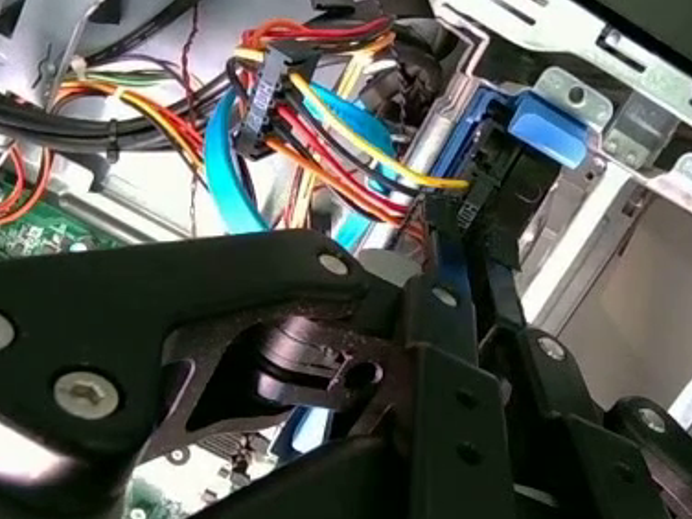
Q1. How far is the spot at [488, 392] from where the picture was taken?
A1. The spot at [488, 392] sits about 9 centimetres away.

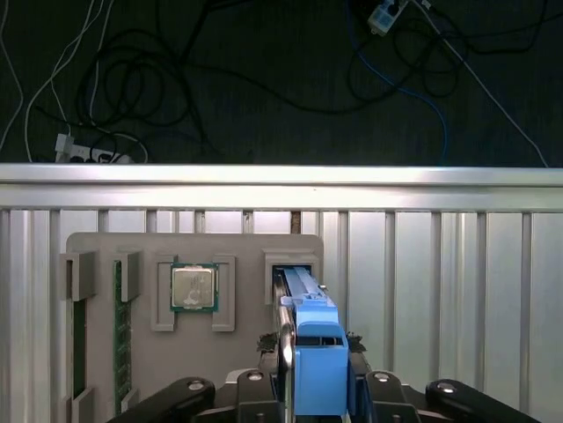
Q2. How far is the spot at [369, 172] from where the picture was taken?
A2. The spot at [369, 172] sits about 29 centimetres away.

